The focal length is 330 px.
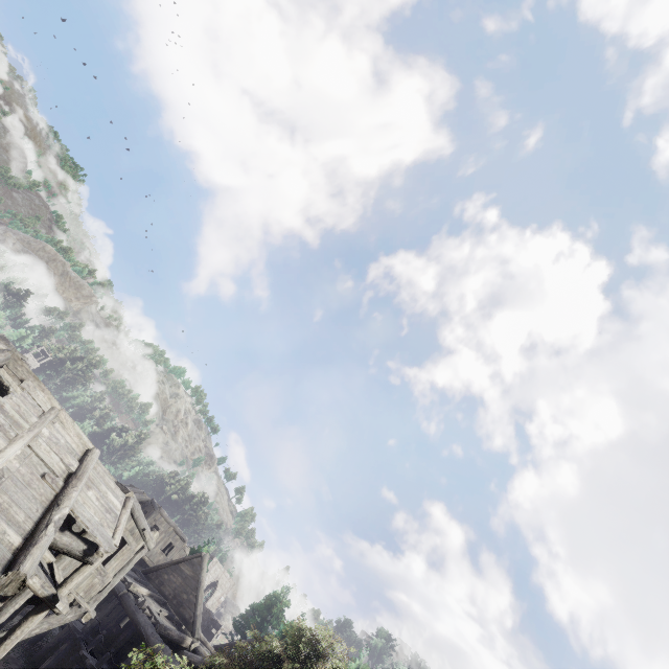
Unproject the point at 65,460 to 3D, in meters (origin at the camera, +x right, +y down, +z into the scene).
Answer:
(-9.02, 4.22, 11.21)

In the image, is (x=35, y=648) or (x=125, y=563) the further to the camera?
(x=35, y=648)

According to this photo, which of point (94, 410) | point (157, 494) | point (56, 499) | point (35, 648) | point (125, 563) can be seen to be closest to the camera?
point (56, 499)

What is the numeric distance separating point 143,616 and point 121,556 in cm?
664

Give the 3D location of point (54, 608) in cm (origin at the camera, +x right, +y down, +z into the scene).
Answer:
(-843, 827, 1009)

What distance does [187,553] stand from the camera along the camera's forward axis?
110 feet

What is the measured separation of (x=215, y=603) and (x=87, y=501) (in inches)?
1915

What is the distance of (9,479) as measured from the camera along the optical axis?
8.93 metres

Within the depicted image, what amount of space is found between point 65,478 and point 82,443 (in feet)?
6.62

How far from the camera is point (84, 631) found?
1717 centimetres

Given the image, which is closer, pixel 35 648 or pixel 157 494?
pixel 35 648

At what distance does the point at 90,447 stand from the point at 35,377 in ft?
10.6

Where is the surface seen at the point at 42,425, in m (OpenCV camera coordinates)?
(-9.67, 3.03, 11.07)

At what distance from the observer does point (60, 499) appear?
9.91 m

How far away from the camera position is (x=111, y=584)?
13.0 meters

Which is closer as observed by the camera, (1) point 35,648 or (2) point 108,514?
(2) point 108,514

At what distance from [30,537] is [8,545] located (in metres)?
0.51

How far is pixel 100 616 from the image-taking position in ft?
58.2

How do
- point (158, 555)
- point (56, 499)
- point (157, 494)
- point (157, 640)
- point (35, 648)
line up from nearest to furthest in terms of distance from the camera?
1. point (56, 499)
2. point (157, 640)
3. point (35, 648)
4. point (158, 555)
5. point (157, 494)

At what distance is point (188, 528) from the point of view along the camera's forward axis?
3046 inches

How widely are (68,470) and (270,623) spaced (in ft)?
138

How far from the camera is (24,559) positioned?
25.3ft

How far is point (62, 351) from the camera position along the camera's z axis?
78312mm
